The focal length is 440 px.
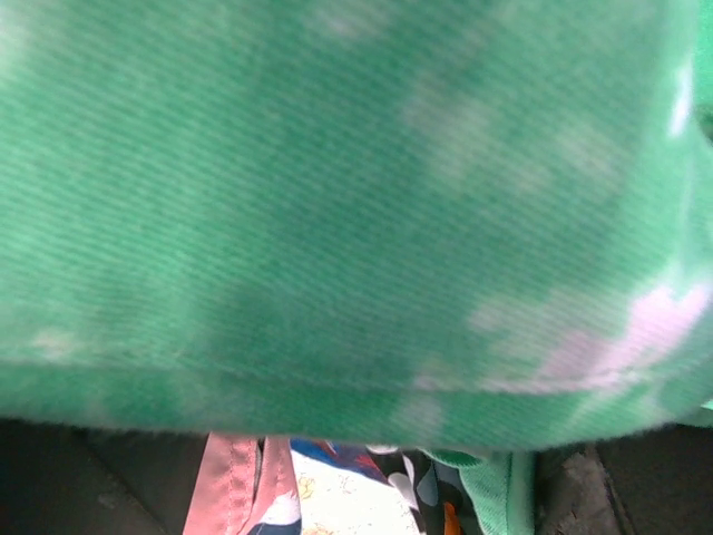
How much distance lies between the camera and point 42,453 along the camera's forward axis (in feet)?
0.217

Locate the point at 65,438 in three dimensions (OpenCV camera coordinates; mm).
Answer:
(-48, 27, 71)

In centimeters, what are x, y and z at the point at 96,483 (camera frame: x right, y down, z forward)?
(-4.8, 3.9, 7.8)

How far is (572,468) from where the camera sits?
8.2 cm

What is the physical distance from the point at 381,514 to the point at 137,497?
19.4cm

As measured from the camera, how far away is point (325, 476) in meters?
0.243

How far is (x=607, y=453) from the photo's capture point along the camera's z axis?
7.0 cm

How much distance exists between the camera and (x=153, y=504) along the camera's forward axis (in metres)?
0.099

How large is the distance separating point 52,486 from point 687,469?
91 mm

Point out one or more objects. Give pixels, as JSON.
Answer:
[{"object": "green cloth", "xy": [335, 201]}]

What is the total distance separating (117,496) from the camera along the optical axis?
0.085 meters

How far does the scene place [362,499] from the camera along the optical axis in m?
0.249

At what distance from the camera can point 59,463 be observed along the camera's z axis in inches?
2.73
